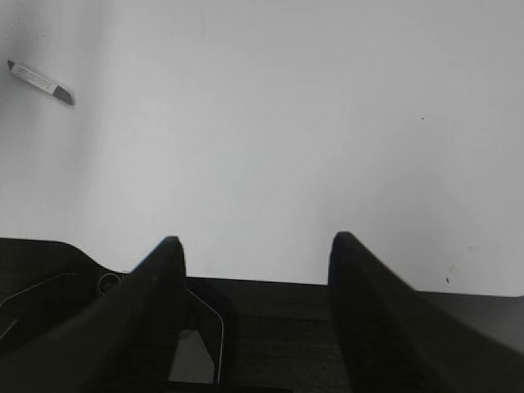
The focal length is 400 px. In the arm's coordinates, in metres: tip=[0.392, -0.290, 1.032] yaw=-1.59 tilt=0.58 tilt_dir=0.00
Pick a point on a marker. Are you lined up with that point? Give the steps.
Marker: pixel (20, 70)
Where the gripper would land: (258, 251)
Offset right in the picture ≈ -0.213 m
Offset up in the picture ≈ 0.165 m
Picture right, in the arm's axes = (cos(yaw), sin(yaw)) = (cos(-1.59), sin(-1.59)) = (-0.019, -1.000)
Picture up, in the arm's axes = (-sin(yaw), cos(yaw)) = (1.000, -0.019)
Move = offset right × picture right + offset up × picture up = -0.213 × (-0.019, -1.000) + 0.165 × (1.000, -0.019) = (0.169, 0.210) m
Target = tip + move = (0.392, -0.290) + (0.169, 0.210) = (0.561, -0.080) m
Length of the move = √(0.169² + 0.210²) = 0.270 m
Lined up (within 0.02 m)? 0.270 ≥ 0.02, so no
